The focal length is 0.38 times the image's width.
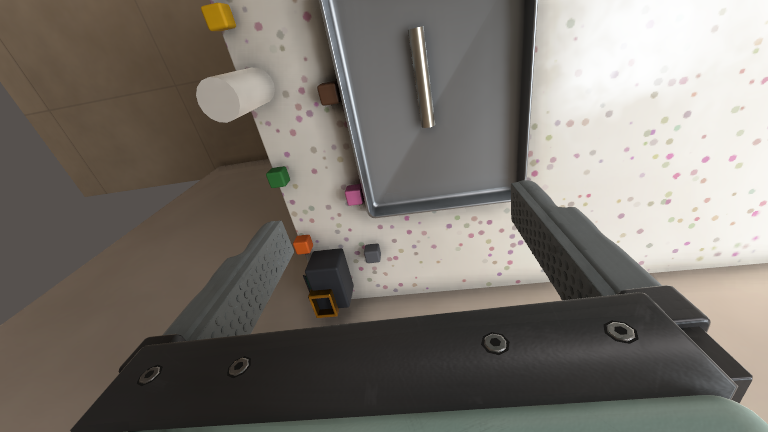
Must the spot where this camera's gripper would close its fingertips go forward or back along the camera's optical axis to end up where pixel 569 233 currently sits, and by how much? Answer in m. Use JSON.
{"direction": "back", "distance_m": 0.054}

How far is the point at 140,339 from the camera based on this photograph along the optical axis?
534 mm

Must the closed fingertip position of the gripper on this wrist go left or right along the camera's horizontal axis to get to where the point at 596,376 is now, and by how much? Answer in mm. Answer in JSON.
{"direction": "right", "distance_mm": 28}

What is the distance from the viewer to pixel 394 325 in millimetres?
64

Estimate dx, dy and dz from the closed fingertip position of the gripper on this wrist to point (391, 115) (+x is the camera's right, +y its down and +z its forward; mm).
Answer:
(4, -121, 213)

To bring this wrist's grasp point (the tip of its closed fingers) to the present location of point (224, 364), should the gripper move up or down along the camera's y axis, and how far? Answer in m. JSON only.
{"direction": "down", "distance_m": 0.029}

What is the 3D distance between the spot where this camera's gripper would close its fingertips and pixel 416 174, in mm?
259

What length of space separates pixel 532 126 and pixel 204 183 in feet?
4.04

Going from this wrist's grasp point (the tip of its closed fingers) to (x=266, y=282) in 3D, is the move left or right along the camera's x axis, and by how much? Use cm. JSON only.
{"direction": "left", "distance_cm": 5.5}

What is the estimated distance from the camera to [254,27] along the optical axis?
331mm

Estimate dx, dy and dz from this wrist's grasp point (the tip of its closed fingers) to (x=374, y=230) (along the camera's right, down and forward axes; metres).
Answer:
(-0.019, 0.020, 0.303)

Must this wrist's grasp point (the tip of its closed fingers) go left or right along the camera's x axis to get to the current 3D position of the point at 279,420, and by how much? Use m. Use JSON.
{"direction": "left", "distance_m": 0.022}

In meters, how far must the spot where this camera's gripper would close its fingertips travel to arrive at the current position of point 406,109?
0.24

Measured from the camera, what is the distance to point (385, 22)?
31.9cm

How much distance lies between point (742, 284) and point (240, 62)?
712mm

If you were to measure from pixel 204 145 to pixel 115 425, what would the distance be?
1.53 metres

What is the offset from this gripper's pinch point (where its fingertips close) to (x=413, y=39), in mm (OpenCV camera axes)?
(25, -180, 160)

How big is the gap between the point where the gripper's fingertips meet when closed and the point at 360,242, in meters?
0.32

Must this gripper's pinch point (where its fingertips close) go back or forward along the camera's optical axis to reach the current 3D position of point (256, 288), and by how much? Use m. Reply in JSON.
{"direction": "back", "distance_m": 0.027}

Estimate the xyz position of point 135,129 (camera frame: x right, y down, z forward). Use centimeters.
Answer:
(-107.4, -37.4, 133.4)
